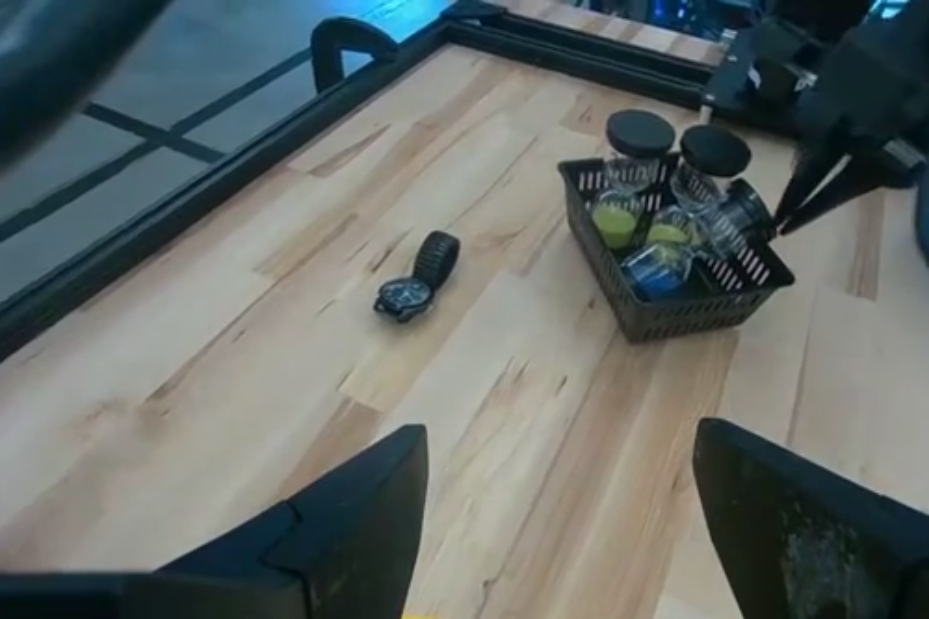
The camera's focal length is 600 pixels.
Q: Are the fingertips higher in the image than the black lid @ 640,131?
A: no
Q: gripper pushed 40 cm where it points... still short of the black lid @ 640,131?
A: no
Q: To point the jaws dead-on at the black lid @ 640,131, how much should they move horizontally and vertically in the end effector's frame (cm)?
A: 7.3 cm to the right / 5.0 cm up
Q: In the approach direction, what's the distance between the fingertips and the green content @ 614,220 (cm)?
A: 34.5 cm
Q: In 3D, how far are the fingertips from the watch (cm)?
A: 30.5 cm
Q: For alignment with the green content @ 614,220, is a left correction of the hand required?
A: no
